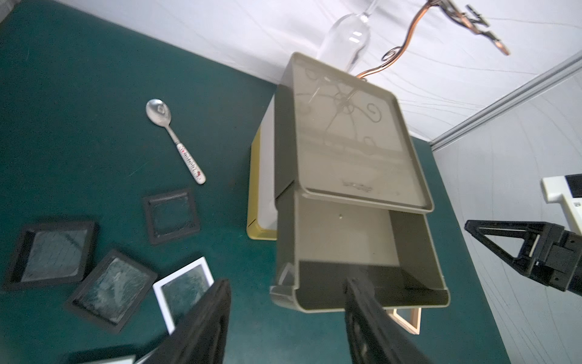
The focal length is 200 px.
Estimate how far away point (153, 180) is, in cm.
33.8
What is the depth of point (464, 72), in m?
0.560
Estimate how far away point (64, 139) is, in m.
0.310
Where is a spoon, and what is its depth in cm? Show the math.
Location: (156, 109)
Endpoints: (149, 100), (200, 169)
Apparent span = sqrt((200 - 149)^2 + (169 - 100)^2) = 86 px
Physical span ≈ 15.1 cm
Depth = focal length * physical span / apparent span = 200 * 15.1 / 86 = 35.1 cm
